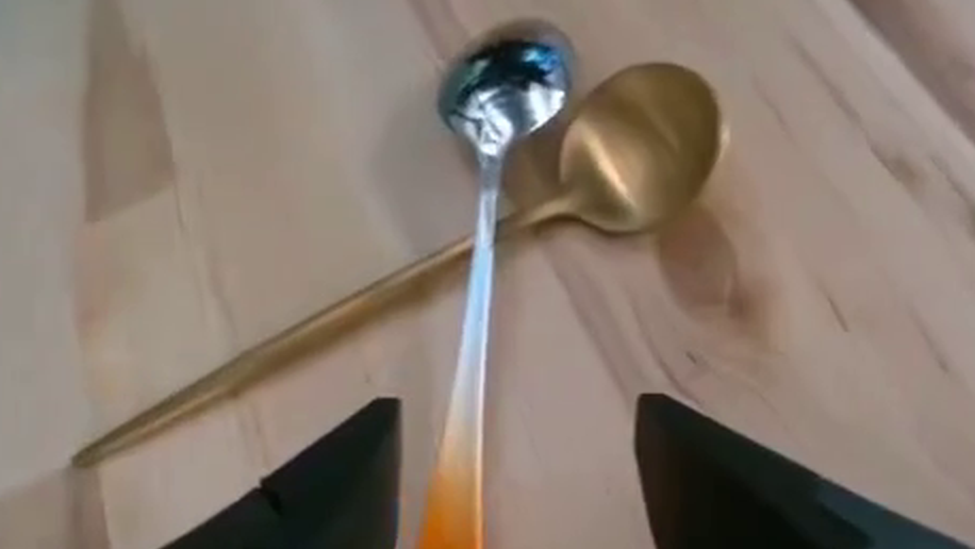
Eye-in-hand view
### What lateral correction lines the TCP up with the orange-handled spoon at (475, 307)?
left: 0.7 cm

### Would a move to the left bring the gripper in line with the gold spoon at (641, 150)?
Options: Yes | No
No

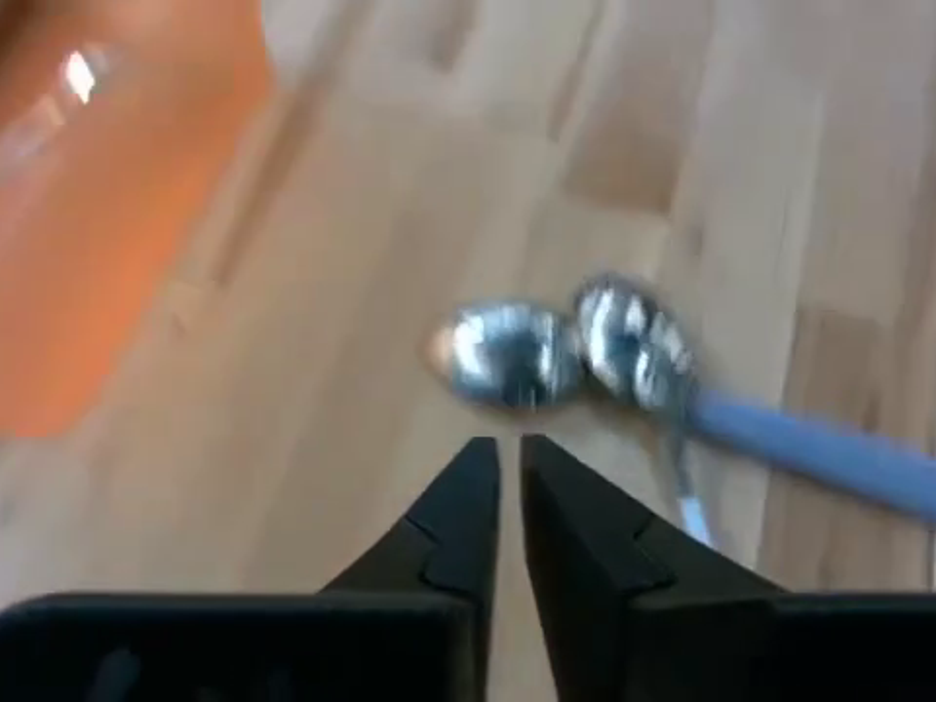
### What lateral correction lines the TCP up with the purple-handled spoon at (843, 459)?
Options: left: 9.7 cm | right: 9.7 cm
right: 9.7 cm

